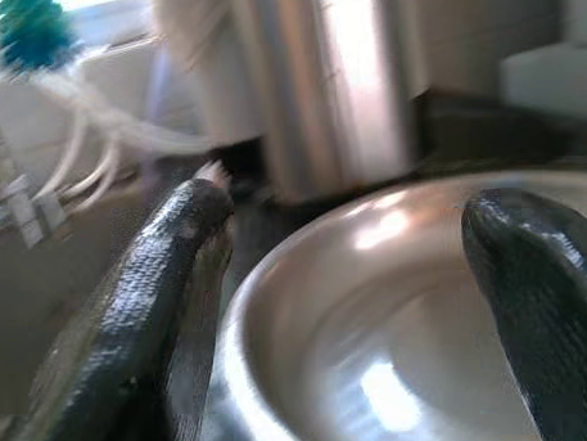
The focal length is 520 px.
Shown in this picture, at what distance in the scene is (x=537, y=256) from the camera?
75 mm

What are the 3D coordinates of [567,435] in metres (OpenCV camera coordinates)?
(0.037, 0.029, 0.072)

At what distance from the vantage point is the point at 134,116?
498mm

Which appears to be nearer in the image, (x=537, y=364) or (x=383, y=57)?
(x=537, y=364)

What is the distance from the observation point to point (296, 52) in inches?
11.95

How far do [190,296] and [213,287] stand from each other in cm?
1.4

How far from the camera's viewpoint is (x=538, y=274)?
7.5cm

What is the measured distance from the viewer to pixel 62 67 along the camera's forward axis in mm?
371

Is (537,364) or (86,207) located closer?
(537,364)

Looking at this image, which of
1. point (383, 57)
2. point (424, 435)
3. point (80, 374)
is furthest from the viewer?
point (383, 57)

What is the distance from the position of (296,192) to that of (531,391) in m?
0.27

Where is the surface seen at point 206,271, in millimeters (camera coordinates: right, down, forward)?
(-13, 7, 75)

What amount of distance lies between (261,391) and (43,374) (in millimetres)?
113

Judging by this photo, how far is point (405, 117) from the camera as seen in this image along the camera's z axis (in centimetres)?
33.1

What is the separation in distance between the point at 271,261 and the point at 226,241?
0.445 feet

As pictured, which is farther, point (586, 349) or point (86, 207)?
point (86, 207)

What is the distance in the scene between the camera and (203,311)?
0.07m

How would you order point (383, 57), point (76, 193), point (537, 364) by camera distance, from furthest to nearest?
point (76, 193)
point (383, 57)
point (537, 364)

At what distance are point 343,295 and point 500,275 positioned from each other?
0.15 metres

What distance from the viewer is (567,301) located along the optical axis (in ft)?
0.23

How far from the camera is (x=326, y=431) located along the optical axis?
173mm

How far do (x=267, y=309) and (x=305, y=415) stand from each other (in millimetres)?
47

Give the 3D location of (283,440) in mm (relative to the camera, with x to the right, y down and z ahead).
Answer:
(-3, 57, 139)
